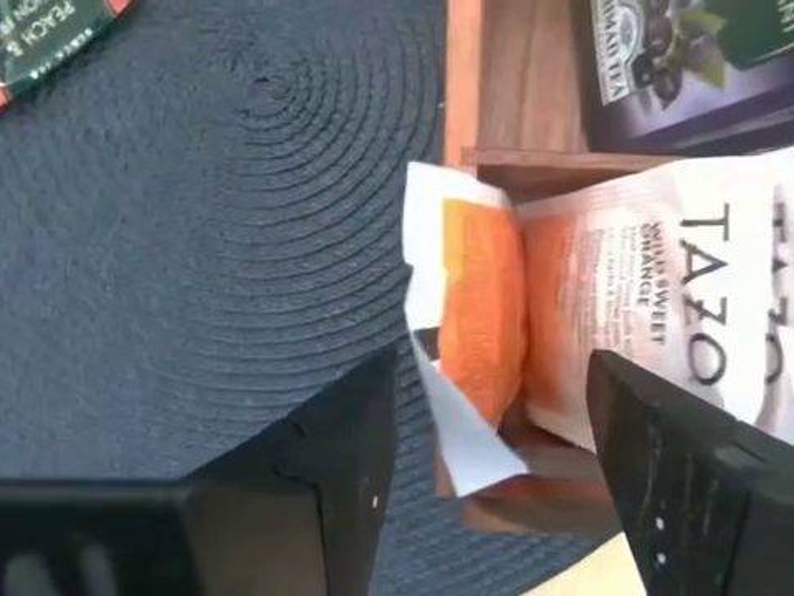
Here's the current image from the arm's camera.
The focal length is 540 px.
Tearing strips off a print of this image starting at its bottom, which of the black sachets at <730, 67> or the white sachets at <664, 315> is torn away first?

the white sachets

If the camera wanted to lean toward the white sachets at <664, 315>, which way would it lean, left or right?

right

If you pan a magnifier downward starting at the photo's top edge, which of the white sachets at <664, 315> or the black sachets at <730, 67> does it pass over first?

the black sachets

